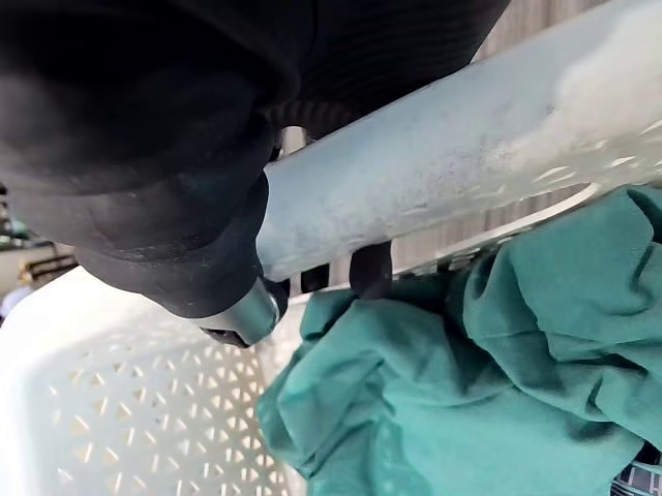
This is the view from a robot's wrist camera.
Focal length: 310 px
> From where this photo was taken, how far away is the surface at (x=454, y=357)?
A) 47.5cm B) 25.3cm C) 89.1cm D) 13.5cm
D
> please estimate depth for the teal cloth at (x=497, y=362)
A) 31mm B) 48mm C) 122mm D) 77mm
C
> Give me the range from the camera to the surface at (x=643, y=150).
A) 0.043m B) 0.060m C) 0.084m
C
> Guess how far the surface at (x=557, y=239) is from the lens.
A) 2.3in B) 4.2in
B
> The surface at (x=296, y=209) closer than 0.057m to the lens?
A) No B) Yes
A
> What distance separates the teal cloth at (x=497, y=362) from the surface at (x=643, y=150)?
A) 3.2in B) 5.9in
A
